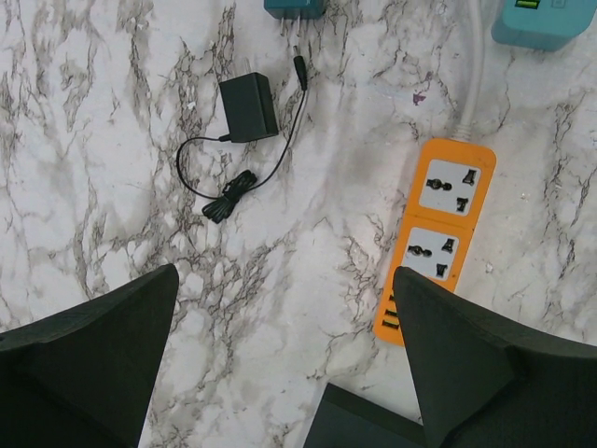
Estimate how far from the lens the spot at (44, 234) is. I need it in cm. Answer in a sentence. The distance between the lens and the spot at (44, 234) is 42.2 cm.
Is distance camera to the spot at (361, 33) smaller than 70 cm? yes
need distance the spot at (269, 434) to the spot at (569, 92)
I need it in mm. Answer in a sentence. Going straight from the spot at (269, 434) to the spot at (569, 92) covers 401 mm.
